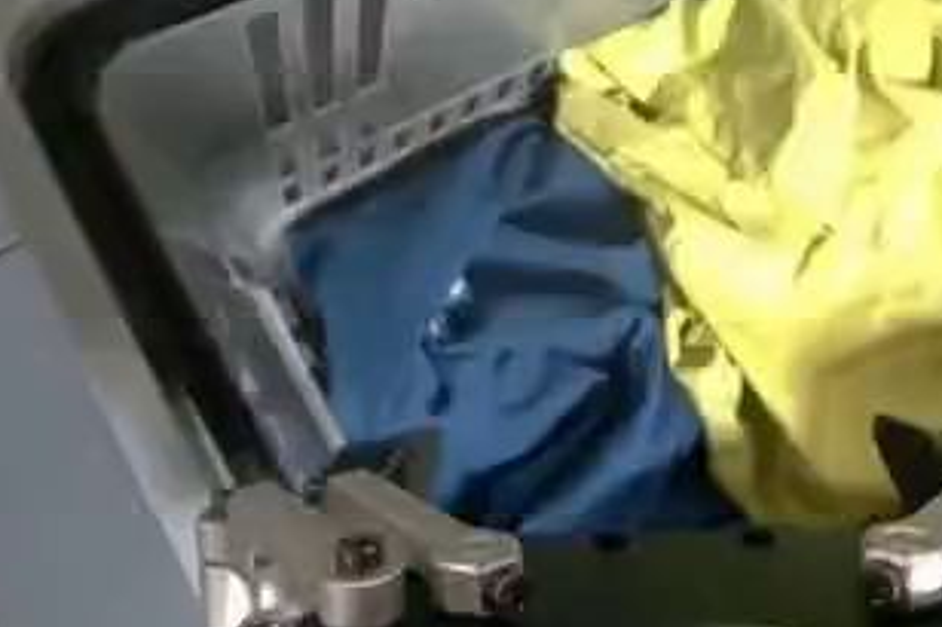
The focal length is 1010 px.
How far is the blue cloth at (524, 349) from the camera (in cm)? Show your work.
Actual size ≈ 13.0 cm
Opposite edges: (333, 411), (659, 306)
Apparent size = √((659 - 333)² + (411 - 306)²) = 342 px
Distance from the camera = focal length × actual size / apparent size = 1010 × 13.0 / 342 = 38.4 cm
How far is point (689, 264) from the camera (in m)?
0.40
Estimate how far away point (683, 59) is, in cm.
43.7
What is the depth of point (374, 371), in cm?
38.0
